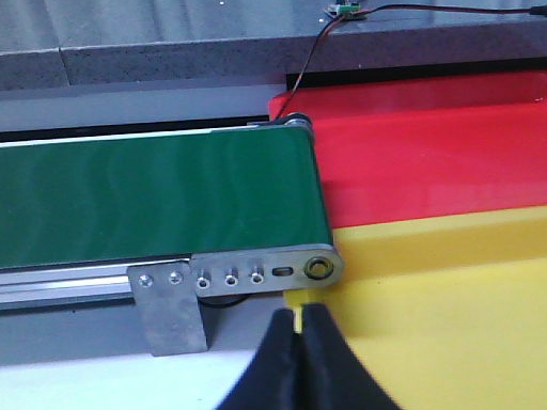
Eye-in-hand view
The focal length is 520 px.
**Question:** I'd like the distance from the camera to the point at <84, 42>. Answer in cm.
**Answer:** 54.5 cm

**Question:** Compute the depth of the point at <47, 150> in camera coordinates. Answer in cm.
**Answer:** 39.7 cm

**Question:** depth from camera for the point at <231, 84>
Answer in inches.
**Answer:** 22.3 in

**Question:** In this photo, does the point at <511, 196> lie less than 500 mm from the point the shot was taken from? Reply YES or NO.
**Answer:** YES

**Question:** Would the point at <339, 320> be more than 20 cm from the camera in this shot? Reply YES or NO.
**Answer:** YES

